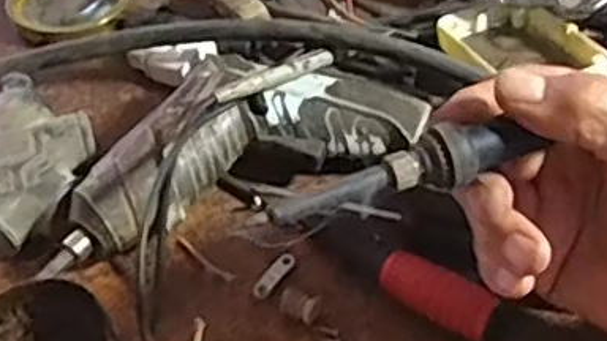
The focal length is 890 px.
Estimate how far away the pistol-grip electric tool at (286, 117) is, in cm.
42.3
